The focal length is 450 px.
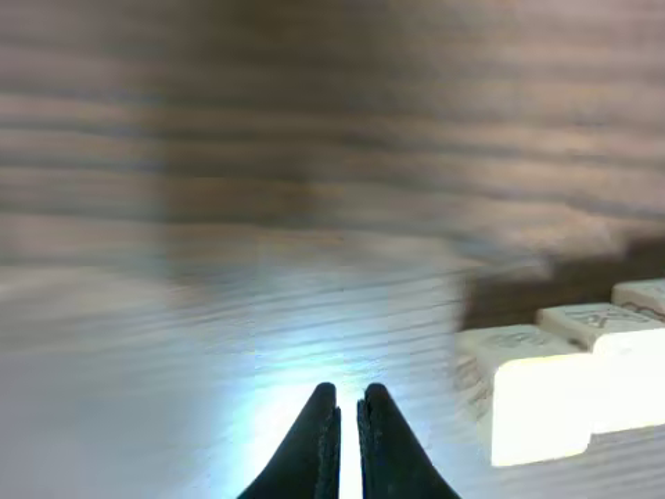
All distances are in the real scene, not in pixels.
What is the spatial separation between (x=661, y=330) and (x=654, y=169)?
58 mm

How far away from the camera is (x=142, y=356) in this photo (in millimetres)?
129

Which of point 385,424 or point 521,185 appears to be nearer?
point 385,424

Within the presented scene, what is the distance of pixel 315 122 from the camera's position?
12.7 centimetres

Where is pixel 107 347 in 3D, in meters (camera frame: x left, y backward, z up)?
(0.063, -0.127, -0.027)

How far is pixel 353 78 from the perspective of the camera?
4.98 inches

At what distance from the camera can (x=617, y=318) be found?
0.132 meters

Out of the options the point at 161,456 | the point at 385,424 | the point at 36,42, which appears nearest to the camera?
the point at 385,424

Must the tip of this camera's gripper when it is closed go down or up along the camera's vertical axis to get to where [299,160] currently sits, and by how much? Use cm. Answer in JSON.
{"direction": "up", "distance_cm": 5.9}

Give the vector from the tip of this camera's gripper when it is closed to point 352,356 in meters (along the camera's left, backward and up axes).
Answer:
(-0.004, -0.044, 0.001)

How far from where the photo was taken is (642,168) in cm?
14.5

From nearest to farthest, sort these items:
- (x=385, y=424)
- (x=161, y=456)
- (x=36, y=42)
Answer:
(x=385, y=424) < (x=36, y=42) < (x=161, y=456)

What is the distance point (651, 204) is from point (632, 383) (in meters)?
0.064

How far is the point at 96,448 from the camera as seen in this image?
0.131 meters

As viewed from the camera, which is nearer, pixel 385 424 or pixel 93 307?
pixel 385 424

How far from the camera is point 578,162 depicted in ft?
0.463

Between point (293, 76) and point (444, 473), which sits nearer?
point (293, 76)

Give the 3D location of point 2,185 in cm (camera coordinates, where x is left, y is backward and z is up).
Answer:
(8.5, -11.7, 1.7)

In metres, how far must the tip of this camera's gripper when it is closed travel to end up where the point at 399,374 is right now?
0.052

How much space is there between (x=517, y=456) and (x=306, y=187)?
94 mm

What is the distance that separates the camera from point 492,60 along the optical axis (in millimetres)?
132

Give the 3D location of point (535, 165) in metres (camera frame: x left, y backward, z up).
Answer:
(-0.064, -0.139, 0.026)

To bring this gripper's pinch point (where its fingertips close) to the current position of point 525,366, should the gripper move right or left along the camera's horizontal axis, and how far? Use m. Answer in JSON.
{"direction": "right", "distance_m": 0.048}

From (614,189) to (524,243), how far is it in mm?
36

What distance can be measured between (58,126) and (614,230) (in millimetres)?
169

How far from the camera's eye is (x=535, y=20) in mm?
132
